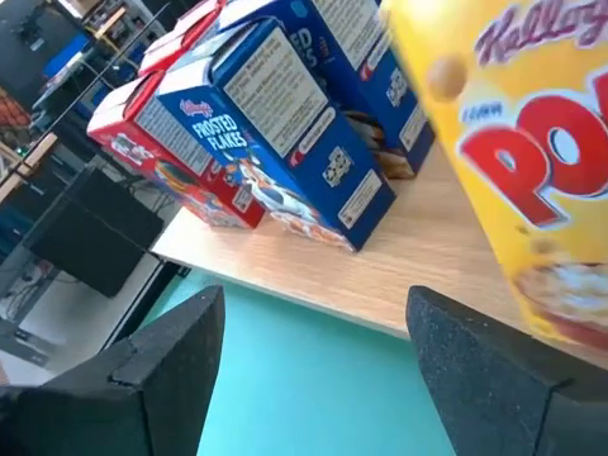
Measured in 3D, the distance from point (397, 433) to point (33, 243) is two thousand five hundred thirty-one millimetres.
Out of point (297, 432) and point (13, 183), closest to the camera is point (297, 432).
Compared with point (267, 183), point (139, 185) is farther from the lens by two thousand nine hundred forty-two millimetres.
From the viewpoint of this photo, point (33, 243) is two thousand one hundred ninety-three millimetres away.
